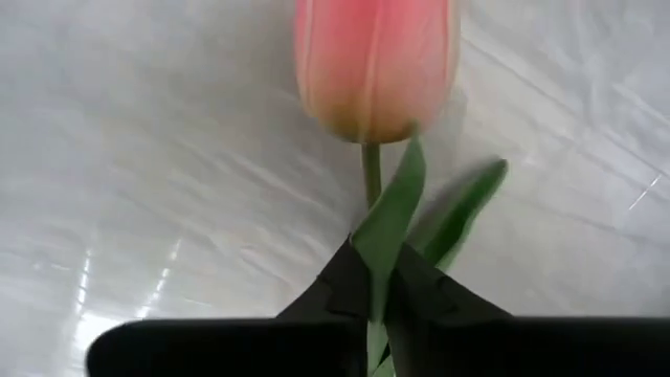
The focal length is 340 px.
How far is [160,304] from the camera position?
0.363ft

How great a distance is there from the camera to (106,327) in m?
0.11

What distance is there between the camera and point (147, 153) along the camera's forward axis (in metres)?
0.09

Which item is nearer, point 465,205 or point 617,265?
point 465,205

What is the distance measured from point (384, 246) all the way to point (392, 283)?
0.01 m

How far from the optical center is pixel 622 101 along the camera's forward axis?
0.345ft

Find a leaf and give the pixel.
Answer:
(389, 224)

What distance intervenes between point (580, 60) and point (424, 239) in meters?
0.07

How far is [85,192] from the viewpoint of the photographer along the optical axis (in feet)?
0.30

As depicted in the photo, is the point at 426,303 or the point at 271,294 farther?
the point at 271,294

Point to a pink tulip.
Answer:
[377,67]

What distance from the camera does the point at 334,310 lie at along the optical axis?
2.36 inches

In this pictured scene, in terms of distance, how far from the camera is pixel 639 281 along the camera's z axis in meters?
0.14

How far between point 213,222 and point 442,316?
2.81 inches

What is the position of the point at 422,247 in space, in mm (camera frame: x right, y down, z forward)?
(29, 19, 115)

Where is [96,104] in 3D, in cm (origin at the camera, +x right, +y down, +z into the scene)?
(-6.0, -2.2, 8.3)

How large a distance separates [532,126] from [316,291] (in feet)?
0.28

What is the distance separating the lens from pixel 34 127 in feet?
0.27
